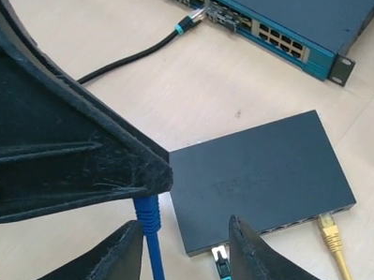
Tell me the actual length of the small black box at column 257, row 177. 15.5cm
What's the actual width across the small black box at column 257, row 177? 9.7cm
